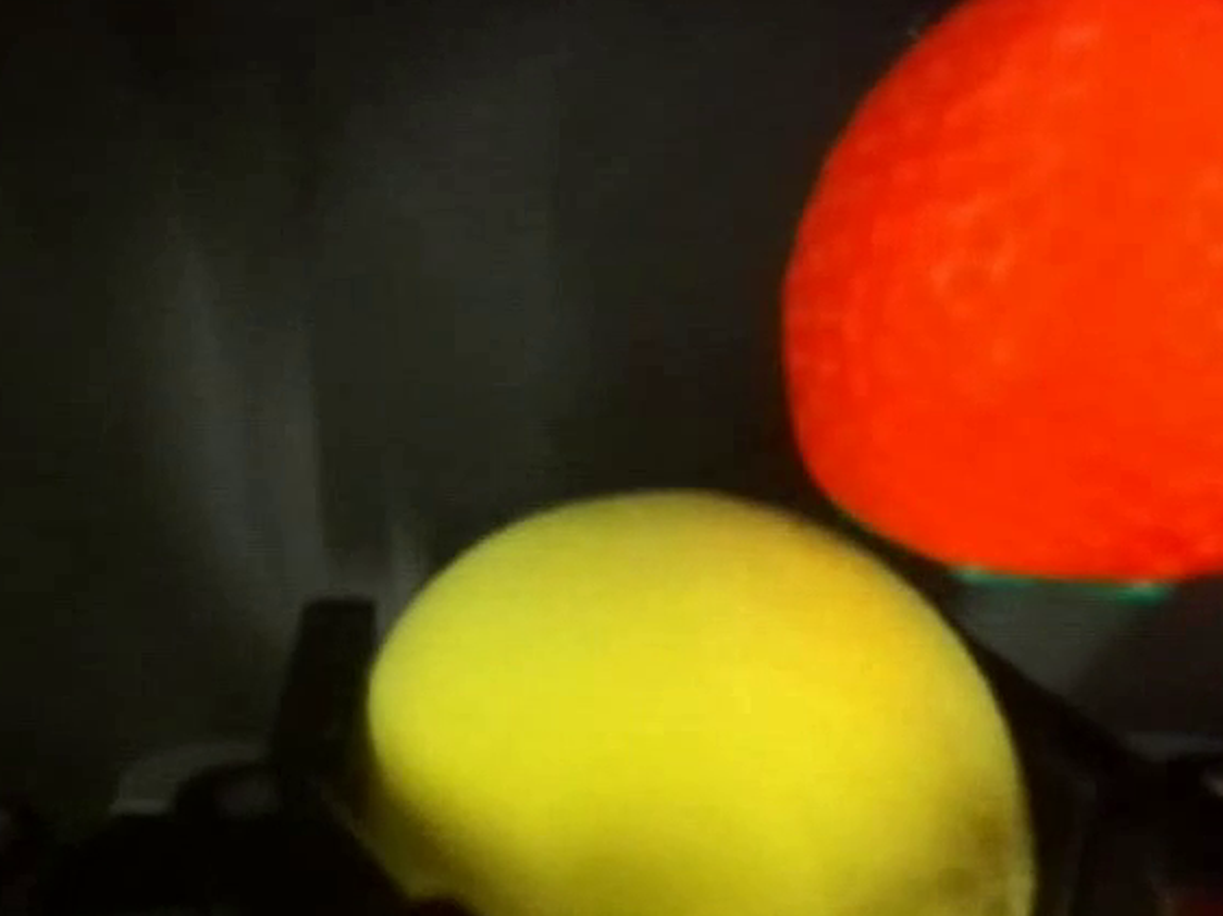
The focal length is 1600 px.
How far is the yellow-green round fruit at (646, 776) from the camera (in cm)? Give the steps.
Actual size ≈ 5.4 cm
Edges: (368, 776), (1026, 776)
Apparent size = 1026 - 368 = 658 px
Depth = focal length · actual size / apparent size = 1600 · 5.4 / 658 = 13.1 cm
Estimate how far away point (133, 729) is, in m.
0.180
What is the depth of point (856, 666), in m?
0.127
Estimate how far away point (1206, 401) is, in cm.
12.1
